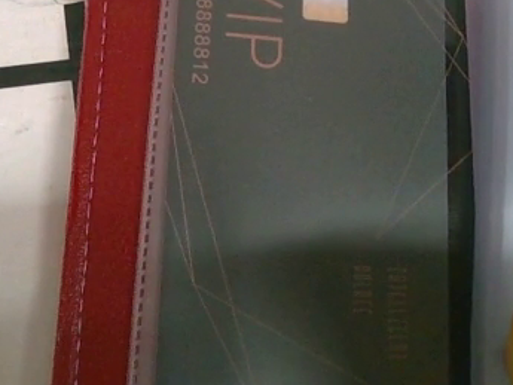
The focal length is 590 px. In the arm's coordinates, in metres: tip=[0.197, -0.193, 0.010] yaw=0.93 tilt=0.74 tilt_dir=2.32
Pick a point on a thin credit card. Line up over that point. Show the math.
Thin credit card: pixel (313, 216)
Where the gripper would land: (232, 329)
Error right in the picture ≈ 0.013 m
Error up in the picture ≈ 0.017 m
Picture right, in the arm's axes = (cos(yaw), sin(yaw)) = (cos(0.93), sin(0.93)) = (0.598, 0.802)
Picture up, in the arm's axes = (-sin(yaw), cos(yaw)) = (-0.802, 0.598)
Move = error right × picture right + error up × picture up = 0.013 × (0.598, 0.802) + 0.017 × (-0.802, 0.598) = (-0.006, 0.021) m
Target = tip + move = (0.197, -0.193) + (-0.006, 0.021) = (0.191, -0.172) m
Distance to move = √((-0.006)² + 0.021²) = 0.022 m
Lined up to begin with (within 0.02 m)? 0.022 ≥ 0.02, so no
